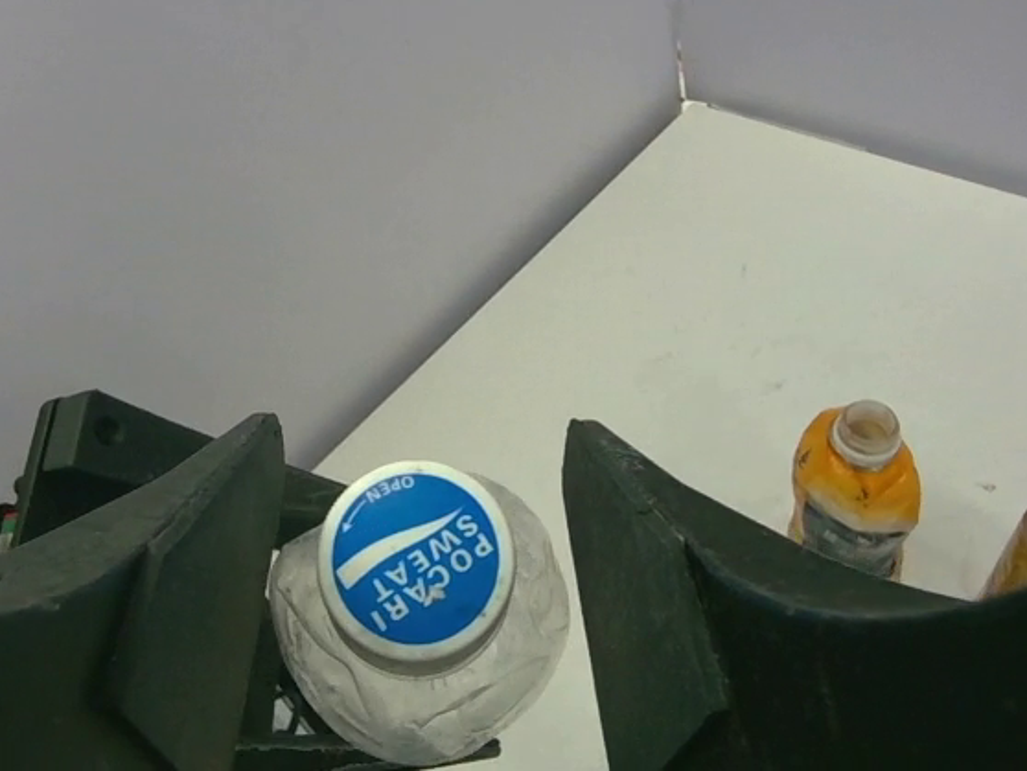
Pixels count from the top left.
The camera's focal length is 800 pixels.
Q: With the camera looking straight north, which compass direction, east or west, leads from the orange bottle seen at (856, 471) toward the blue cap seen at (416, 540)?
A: West
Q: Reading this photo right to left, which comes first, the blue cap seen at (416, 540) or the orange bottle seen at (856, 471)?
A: The orange bottle
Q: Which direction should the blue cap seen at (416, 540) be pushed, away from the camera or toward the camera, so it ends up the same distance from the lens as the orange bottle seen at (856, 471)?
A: Away from the camera
